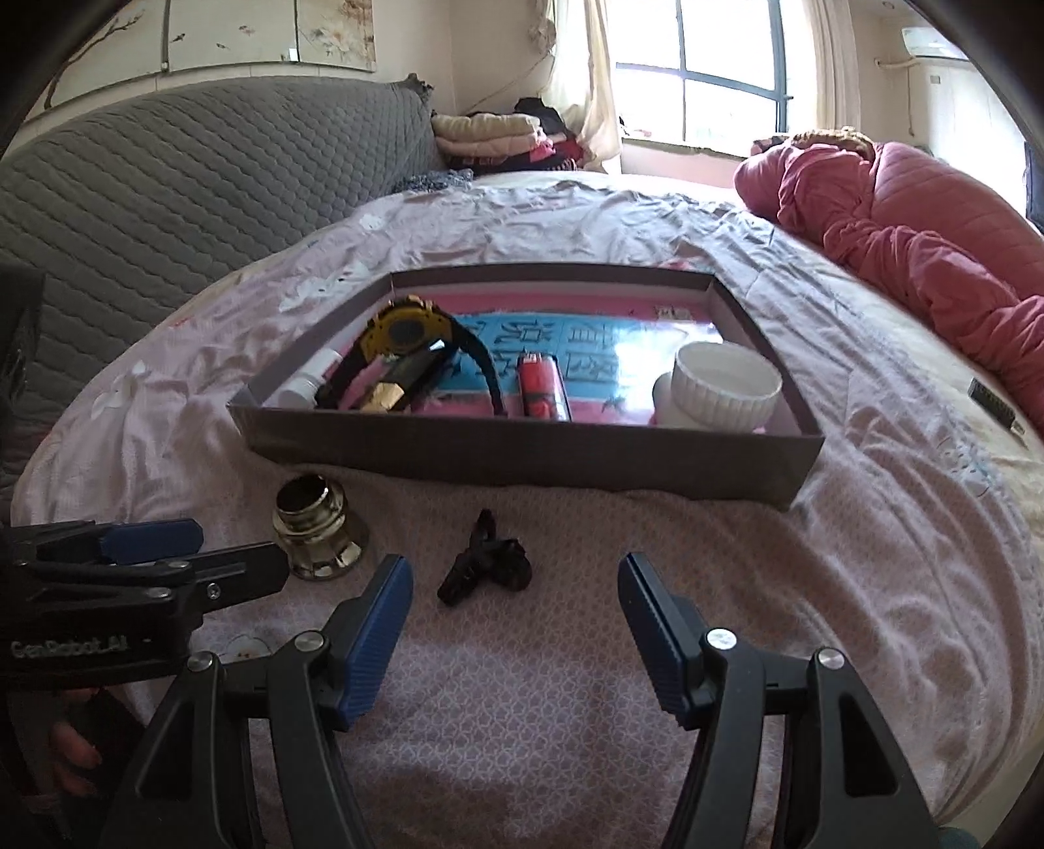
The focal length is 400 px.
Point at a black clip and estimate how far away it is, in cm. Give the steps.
Location: (487, 559)
Edges: (459, 553), (524, 589)
Size in pixels = sqrt((524 - 459)**2 + (589 - 553)**2) = 74 px
Real size ~ 2.7 cm
Distance from the camera = focal length * real size / size in pixels = 400 * 2.7 / 74 = 14.6 cm
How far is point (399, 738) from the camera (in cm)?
9.8
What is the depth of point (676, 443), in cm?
14.3
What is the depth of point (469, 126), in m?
1.406
